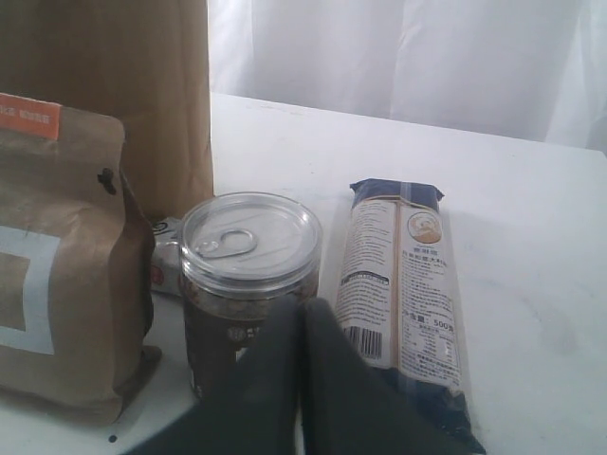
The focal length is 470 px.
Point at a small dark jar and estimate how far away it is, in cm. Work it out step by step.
Position in the image: (248, 295)
Endpoints: (182, 296), (316, 293)
Size in pixels = √((316 - 182)² + (296 - 293)²) = 134 px
Physical size ≈ 7.4 cm
Distance = focal length · physical size / size in pixels = 470 · 7.4 / 134 = 26.0 cm
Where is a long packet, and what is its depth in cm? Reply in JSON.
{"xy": [403, 275], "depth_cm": 37.7}
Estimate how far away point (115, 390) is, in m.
0.278
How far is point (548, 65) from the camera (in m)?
0.716
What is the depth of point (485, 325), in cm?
37.5
